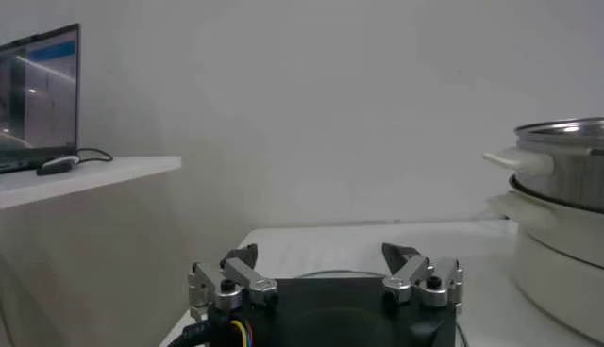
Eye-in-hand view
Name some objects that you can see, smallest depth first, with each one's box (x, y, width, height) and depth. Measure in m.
white steamer pot: [488, 190, 116, 78], 0.312 m
white steamer pot: [483, 118, 121, 95], 0.319 m
white steamer pot: [513, 231, 91, 111], 0.327 m
white shelf: [0, 157, 181, 52], 0.332 m
black laptop: [0, 25, 80, 149], 0.641 m

